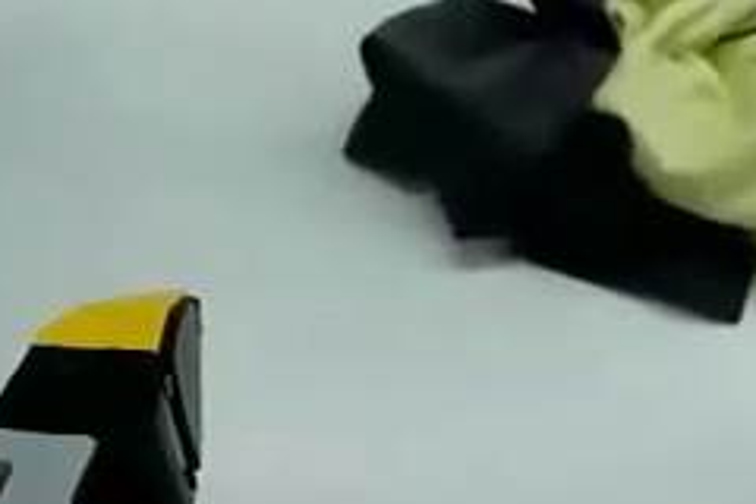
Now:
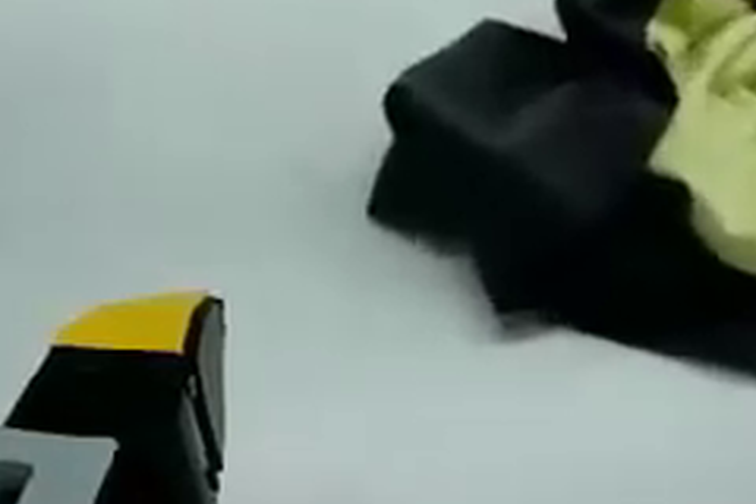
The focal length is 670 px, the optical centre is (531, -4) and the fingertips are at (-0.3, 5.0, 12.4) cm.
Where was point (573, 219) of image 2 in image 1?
[527, 159]
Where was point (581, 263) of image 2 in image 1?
[533, 198]
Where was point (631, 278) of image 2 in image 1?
[577, 215]
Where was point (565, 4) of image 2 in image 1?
out of view
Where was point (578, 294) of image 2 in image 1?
[530, 227]
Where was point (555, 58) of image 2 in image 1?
[523, 23]
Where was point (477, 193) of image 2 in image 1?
[437, 135]
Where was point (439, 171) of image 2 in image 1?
[406, 111]
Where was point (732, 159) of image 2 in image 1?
[675, 112]
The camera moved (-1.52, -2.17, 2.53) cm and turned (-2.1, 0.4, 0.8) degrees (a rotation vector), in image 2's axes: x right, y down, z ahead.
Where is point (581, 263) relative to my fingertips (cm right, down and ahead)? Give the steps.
Same point in image 1: (533, 198)
Lens distortion: too large to triangulate
Depth by eye ~ 18.2 cm
Right of the camera ~ 1.4 cm
Down from the camera ~ 7.7 cm
From the fingertips = (right, down, depth) - fingertips = (1.4, 7.7, 18.2) - (-0.3, 5.0, 12.4) = (1.7, 2.7, 5.8) cm
Between the fingers? no
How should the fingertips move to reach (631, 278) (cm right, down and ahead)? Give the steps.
Same point in image 1: (577, 215)
Lens distortion: too large to triangulate
Depth by eye ~ 18.9 cm
Right of the camera ~ 3.0 cm
Down from the camera ~ 8.6 cm
From the fingertips = (right, down, depth) - fingertips = (3.0, 8.6, 18.9) - (-0.3, 5.0, 12.4) = (3.3, 3.6, 6.5) cm
Between the fingers? no
